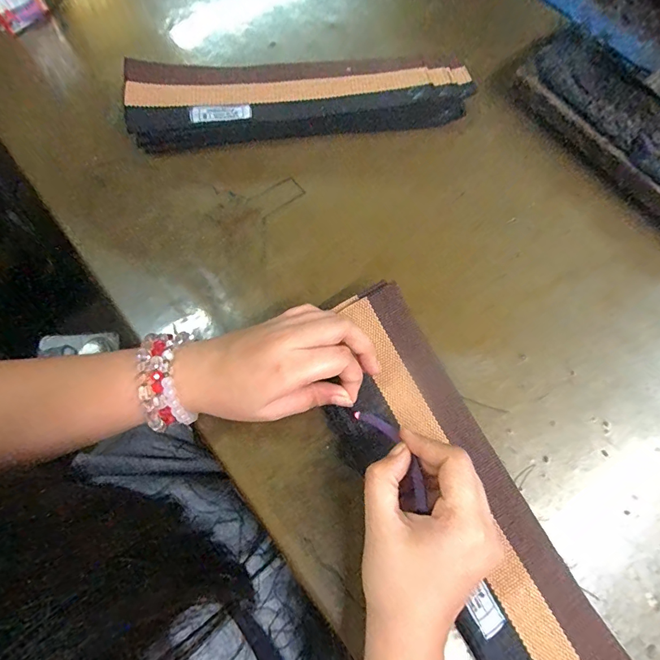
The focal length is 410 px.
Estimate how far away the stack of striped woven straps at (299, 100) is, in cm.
39.0
